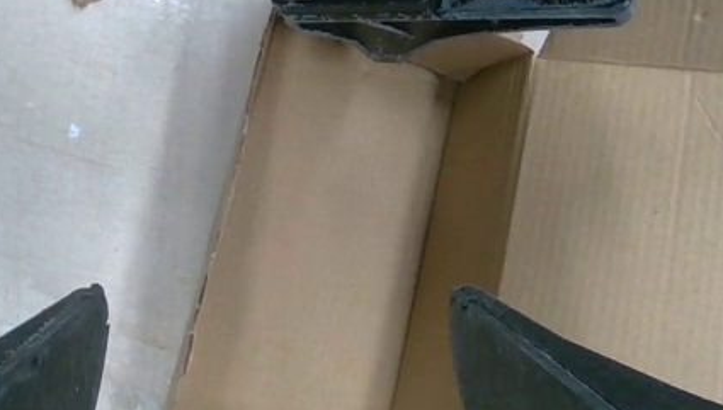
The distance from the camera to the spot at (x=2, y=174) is 27.0 centimeters.
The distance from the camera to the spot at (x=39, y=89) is 27.8 centimeters.
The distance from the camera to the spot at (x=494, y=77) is 31.4 centimeters.
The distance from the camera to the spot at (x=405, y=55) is 27.6 centimeters.
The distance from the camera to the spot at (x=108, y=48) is 28.9 centimeters.
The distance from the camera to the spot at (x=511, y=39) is 28.8 centimeters.
